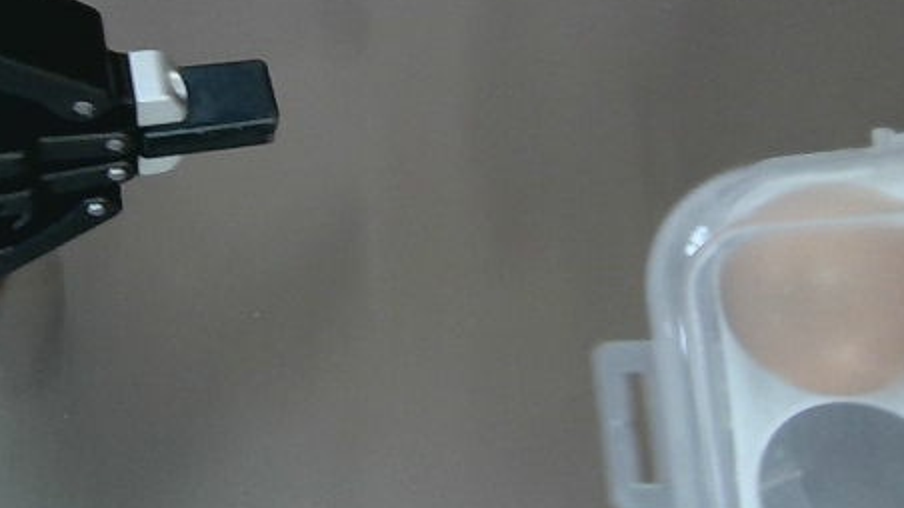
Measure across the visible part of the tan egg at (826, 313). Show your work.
Actual size ≈ 4.5 cm
Endpoints: (792, 383), (885, 197)
Size in pixels = √((885 - 792)² + (383 - 197)²) = 208 px
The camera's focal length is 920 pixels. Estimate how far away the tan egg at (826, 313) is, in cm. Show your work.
Depth = focal length × actual size / size in pixels = 920 × 4.5 / 208 = 19.9 cm
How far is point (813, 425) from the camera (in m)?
0.223
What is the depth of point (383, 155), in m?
0.320
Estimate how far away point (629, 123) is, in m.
0.256
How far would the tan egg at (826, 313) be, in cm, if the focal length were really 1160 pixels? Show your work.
Depth = focal length × actual size / size in pixels = 1160 × 4.5 / 208 = 25.1 cm
